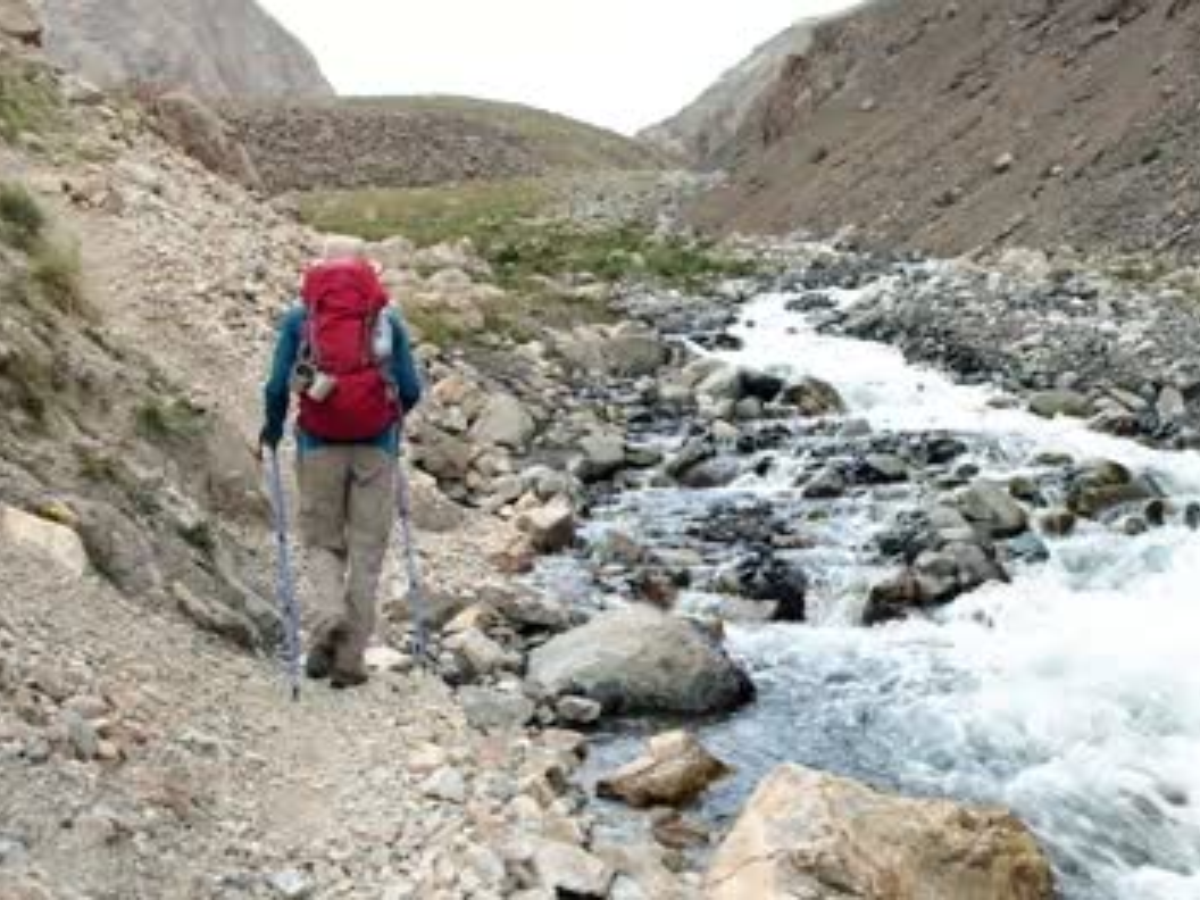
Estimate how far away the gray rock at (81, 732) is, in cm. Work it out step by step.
Edge pixels: (81, 714), (81, 758)
True size ≈ 18.4 cm
Apparent size = 758 − 714 = 44 px
Focal length ≈ 1590 px
Distance from the camera = focal length × true size / apparent size = 1590 × 18.4 / 44 = 664.9 cm
